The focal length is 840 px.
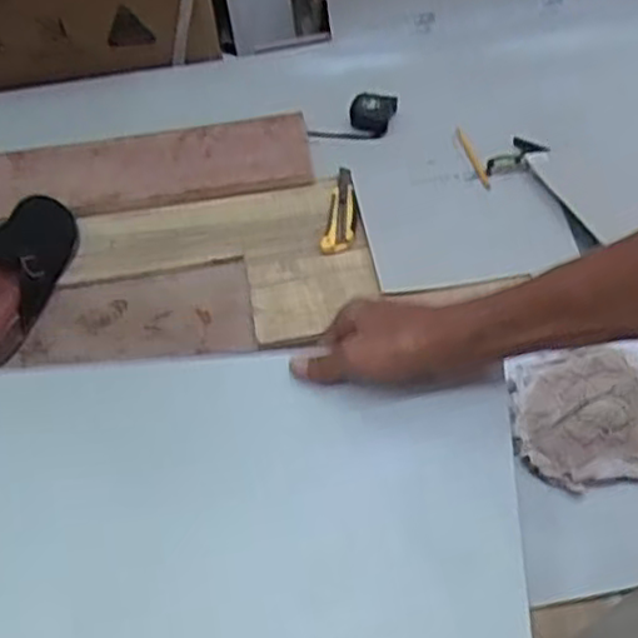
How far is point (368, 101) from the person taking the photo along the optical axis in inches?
50.59

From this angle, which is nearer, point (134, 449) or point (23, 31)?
point (134, 449)

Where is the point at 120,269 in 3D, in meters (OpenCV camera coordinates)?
(-0.253, -0.064, 1.095)

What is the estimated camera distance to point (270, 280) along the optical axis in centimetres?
105.2

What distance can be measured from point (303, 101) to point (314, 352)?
71.7 centimetres

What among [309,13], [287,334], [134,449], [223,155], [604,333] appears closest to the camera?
[604,333]

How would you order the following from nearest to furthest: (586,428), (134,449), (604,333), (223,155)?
(604,333) → (134,449) → (586,428) → (223,155)

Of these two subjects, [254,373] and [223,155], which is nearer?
[254,373]

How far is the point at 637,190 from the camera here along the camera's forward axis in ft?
5.294

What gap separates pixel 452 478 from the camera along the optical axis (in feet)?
2.018

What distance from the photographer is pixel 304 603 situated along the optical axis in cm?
60.5

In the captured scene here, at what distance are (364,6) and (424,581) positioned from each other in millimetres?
970

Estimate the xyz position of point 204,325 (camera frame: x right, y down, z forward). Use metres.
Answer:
(-0.138, 0.008, 1.033)

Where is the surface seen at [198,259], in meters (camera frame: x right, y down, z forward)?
(-0.155, -0.078, 1.102)

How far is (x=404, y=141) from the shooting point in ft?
4.242

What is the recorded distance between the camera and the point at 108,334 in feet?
3.389

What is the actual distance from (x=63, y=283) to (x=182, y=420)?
50.1 centimetres

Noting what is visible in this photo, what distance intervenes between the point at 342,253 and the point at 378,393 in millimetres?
448

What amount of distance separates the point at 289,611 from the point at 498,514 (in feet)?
0.538

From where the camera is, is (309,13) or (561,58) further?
(309,13)

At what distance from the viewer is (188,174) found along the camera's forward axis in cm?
120.4

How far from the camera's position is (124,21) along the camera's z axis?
1.299 m

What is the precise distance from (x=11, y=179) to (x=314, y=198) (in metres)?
0.446
